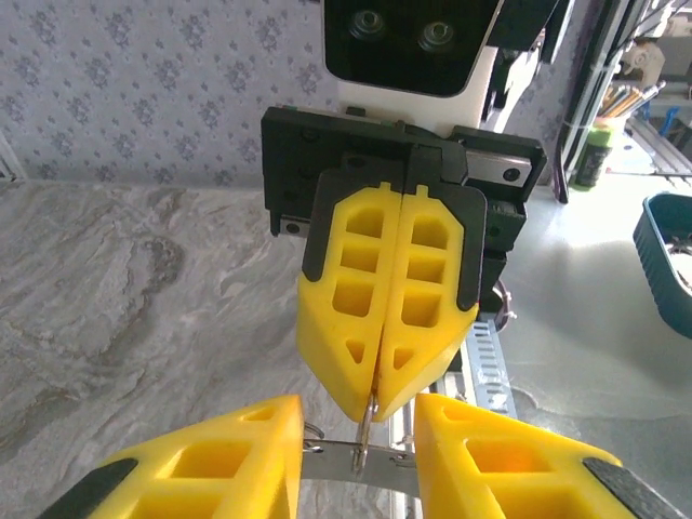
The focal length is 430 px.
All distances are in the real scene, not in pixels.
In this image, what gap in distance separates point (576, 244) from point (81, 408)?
669mm

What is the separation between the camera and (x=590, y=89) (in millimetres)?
629

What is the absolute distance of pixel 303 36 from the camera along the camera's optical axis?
0.632 m

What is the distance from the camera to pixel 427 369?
111 mm

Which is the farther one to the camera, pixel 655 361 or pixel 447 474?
pixel 655 361

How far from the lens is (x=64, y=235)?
2.064 ft

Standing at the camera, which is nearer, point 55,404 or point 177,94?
point 55,404

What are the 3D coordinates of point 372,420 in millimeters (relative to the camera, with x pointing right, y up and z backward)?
(6, -42, -111)

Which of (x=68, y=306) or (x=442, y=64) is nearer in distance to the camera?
(x=442, y=64)

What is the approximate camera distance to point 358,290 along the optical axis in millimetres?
118

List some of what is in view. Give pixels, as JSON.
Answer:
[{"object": "keyring", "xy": [367, 425]}]

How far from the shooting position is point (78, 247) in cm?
60.9

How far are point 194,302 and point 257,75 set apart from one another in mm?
379

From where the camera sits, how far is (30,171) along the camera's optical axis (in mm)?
815

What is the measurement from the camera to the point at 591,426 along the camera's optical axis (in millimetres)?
423

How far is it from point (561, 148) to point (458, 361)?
0.436m

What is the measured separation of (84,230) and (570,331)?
2.274 feet

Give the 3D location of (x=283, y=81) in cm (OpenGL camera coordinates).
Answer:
(-10.8, 28.7, -67.9)
